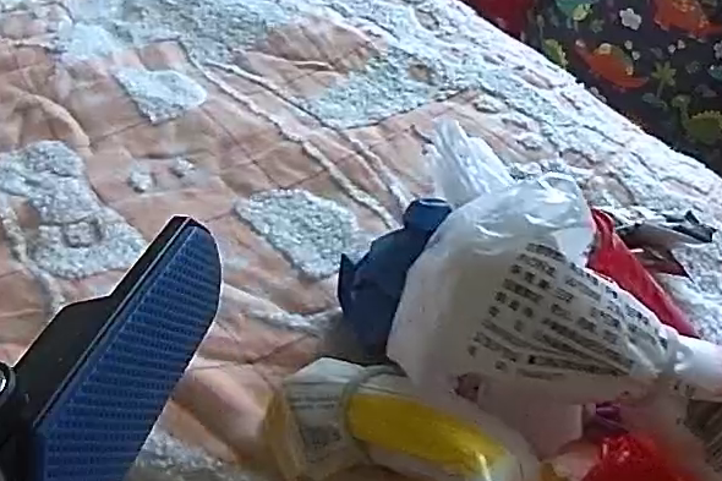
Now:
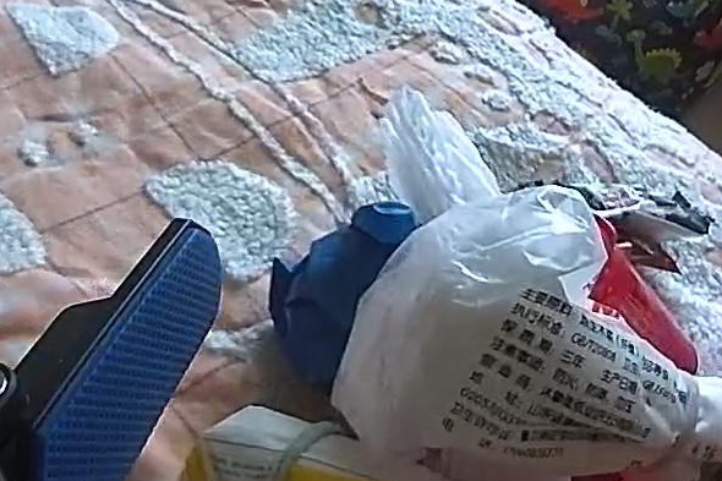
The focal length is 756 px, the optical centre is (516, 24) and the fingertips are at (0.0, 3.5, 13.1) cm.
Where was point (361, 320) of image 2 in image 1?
[407, 285]
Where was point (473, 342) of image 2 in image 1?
[489, 283]
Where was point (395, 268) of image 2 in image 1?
[434, 243]
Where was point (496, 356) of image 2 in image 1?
[507, 294]
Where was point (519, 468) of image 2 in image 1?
[531, 391]
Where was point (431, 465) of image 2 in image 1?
[462, 394]
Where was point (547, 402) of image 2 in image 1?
[546, 329]
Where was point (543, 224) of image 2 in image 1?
[541, 197]
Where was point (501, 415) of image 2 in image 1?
[511, 341]
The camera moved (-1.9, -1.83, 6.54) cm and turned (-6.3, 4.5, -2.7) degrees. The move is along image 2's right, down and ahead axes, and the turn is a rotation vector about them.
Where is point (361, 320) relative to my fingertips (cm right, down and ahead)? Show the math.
Same point in image 1: (407, 285)
Lens distortion: significant, but it mostly cancels in the depth
Without the rotation = (407, 285) rotated by (6.3, -4.5, 2.7) degrees = (340, 191)
Disparity in y = 191 - 320 = -129 px
Pixels from centre = 191 - 24 = 167 px
Depth = (focal length * move down - pixels from centre * move ahead) / disparity = (756 * (-1.83) - 167 * 6.54) / (-129) = (-1383.48 - 1092.18) / (-129) = -2475.66 / (-129) = 19.2 cm
Right of the camera ≈ -4.2 cm
Down from the camera ≈ 8.0 cm
From the fingertips = (right, down, depth) - fingertips = (-4.2, 8.0, 19.2) - (0.0, 3.5, 13.1) = (-4.2, 4.5, 6.1) cm
Between the fingers? no
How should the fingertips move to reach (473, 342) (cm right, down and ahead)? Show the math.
Same point in image 1: (489, 283)
Lens distortion: significant, but it mostly cancels in the depth
Without the rotation = (489, 283) rotated by (6.3, -4.5, 2.7) degrees = (421, 192)
Disparity in y = 192 - 342 = -150 px
Pixels from centre = 192 - 24 = 168 px
Depth = (focal length * move down - pixels from centre * move ahead) / disparity = (756 * (-1.83) - 168 * 6.54) / (-150) = (-1383.48 - 1098.72) / (-150) = -2482.2 / (-150) = 16.5 cm
Right of the camera ≈ -1.0 cm
Down from the camera ≈ 7.4 cm
From the fingertips = (right, down, depth) - fingertips = (-1.0, 7.4, 16.5) - (0.0, 3.5, 13.1) = (-1.0, 3.9, 3.4) cm
Between the fingers? no
